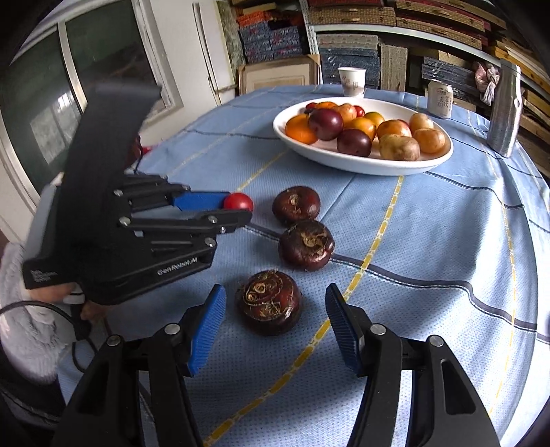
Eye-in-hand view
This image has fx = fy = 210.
[request] Which of the spot at 364,124 and the spot at 359,264 is at the front, depth-wise?
[reply] The spot at 359,264
[request] How far does the camera sit from the spot at 371,84? Use centimetres.
[reply] 98.6 centimetres
[request] Could you check if the spot at 430,317 is closer to the camera than 21 centimetres? True or false?
[reply] True
[request] How far is the spot at 371,84 located from the spot at 300,286? Use centimetres.
[reply] 141.7 centimetres
[request] In this picture, how far from the camera is the spot at 320,129? Use centimetres.
[reply] 20.7 centimetres
